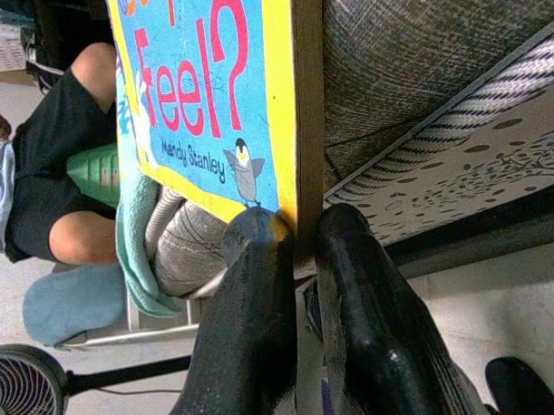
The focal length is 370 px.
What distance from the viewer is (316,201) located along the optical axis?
0.320 feet

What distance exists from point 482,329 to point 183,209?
60.0 centimetres

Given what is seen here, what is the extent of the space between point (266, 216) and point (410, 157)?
53 millimetres

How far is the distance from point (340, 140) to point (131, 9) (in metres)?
0.122

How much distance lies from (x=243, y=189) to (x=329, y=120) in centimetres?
4.0

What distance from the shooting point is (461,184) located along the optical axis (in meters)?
0.162

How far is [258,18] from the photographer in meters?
0.087

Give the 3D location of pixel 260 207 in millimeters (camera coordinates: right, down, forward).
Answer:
(-5, 0, 113)

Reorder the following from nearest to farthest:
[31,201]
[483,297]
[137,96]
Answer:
[137,96] → [483,297] → [31,201]

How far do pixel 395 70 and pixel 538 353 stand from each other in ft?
2.092

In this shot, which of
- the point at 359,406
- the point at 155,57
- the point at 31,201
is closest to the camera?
the point at 359,406

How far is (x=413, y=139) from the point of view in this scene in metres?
0.106

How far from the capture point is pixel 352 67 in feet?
0.267

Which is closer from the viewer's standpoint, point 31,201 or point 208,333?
point 208,333

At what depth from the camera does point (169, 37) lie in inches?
5.45

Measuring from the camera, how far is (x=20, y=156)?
921 millimetres

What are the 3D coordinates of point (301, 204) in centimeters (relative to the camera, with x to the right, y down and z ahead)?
(0.6, -0.1, 9.6)

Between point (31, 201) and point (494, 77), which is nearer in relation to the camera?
point (494, 77)

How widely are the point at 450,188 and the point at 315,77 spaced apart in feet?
0.355

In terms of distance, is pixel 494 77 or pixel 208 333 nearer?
pixel 208 333

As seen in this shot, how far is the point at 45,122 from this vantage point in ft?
3.010

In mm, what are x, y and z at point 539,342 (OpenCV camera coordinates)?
(388, 199, 543)

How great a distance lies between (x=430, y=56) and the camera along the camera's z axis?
7.9cm
